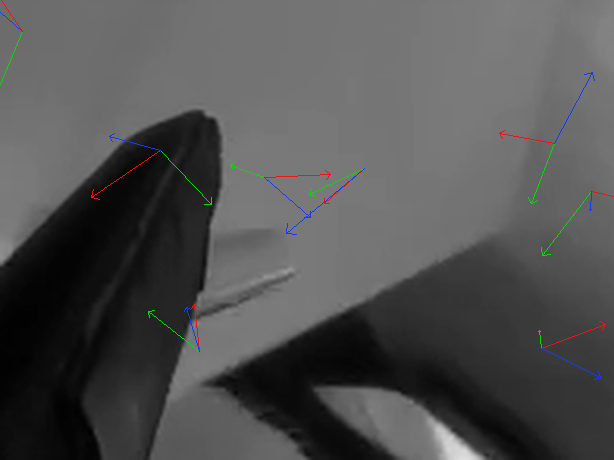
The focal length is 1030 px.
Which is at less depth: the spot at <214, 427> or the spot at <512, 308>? The spot at <214, 427>
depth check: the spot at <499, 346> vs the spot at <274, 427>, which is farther The spot at <499, 346>
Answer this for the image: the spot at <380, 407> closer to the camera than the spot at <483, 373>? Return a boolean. True
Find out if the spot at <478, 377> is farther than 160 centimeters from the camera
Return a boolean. False
